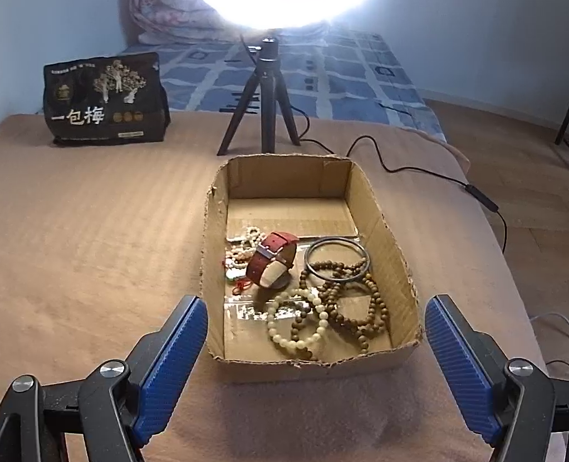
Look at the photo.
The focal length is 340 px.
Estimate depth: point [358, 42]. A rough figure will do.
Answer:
121 cm
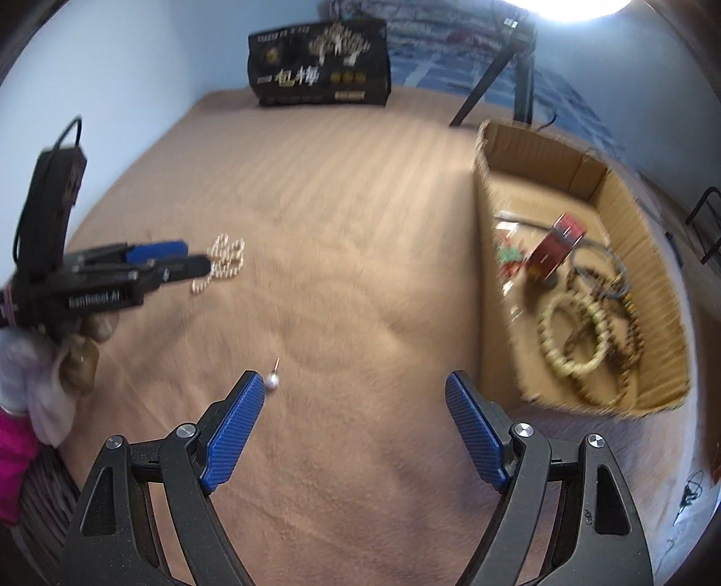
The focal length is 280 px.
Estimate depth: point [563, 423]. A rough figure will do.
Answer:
13 cm
